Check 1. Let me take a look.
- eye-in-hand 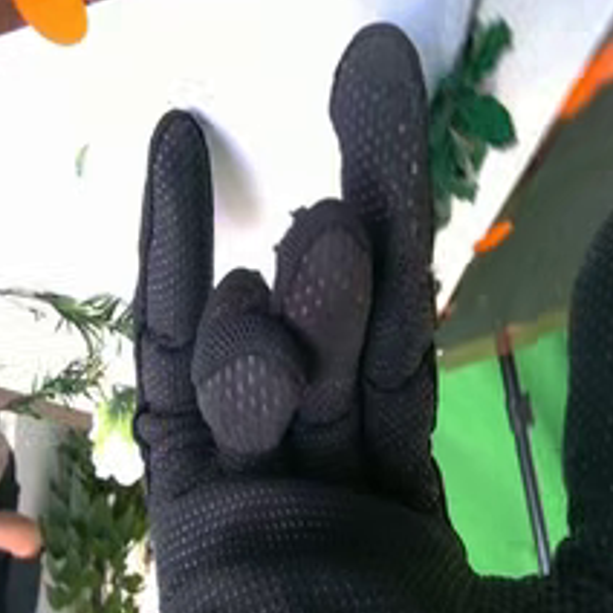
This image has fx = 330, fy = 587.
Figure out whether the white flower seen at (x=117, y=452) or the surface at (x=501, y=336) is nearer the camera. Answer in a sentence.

I'd say the white flower seen at (x=117, y=452).

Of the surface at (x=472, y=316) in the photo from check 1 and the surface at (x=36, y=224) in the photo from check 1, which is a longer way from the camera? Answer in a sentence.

That's the surface at (x=472, y=316) in the photo from check 1.

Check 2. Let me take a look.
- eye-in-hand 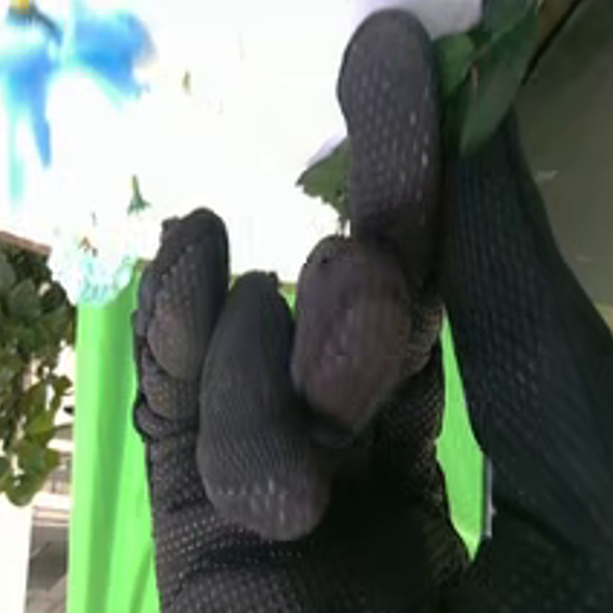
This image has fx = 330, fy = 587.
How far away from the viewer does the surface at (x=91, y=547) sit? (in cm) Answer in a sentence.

Its depth is about 113.2 centimetres.

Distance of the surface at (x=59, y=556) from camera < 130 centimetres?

no

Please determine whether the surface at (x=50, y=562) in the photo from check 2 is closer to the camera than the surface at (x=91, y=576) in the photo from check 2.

no

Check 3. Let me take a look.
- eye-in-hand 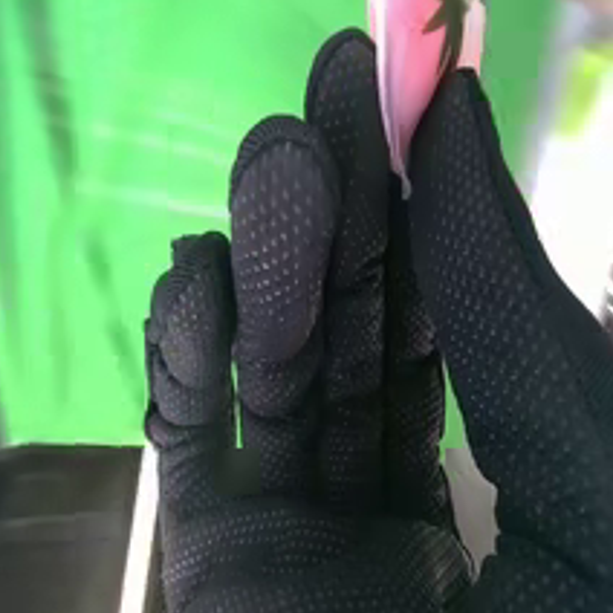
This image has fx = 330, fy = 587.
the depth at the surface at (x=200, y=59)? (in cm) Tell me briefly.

Roughly 98.0 centimetres from the viewpoint.

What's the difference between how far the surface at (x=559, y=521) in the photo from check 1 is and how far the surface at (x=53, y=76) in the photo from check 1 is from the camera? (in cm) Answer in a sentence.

The surface at (x=559, y=521) in the photo from check 1 sits 103.9 centimetres further back.

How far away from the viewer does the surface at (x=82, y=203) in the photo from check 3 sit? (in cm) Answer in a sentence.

It's 101.6 centimetres away.

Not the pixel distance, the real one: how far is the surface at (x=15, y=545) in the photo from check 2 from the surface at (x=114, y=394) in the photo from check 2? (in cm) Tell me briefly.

Somewhere around 246.3 centimetres.

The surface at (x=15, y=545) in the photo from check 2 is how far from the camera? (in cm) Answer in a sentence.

It's 269.5 centimetres away.

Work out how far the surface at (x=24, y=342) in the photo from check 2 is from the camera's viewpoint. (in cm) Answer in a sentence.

It's 228.8 centimetres away.

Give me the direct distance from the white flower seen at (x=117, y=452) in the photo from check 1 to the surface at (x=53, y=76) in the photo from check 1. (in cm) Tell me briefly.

~18.0 centimetres

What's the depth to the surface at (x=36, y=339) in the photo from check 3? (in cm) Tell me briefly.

Maybe 106.4 centimetres.

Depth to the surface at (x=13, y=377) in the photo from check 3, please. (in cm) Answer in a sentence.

I'd estimate 107.3 centimetres.

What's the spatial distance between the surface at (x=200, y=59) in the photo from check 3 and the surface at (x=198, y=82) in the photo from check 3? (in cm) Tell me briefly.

About 3.9 centimetres, straight-line.

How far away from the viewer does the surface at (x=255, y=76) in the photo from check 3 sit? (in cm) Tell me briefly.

Around 101.2 centimetres.

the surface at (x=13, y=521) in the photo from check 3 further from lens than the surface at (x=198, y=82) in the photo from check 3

yes

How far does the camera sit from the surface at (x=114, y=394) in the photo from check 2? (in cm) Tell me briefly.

117.5 centimetres.

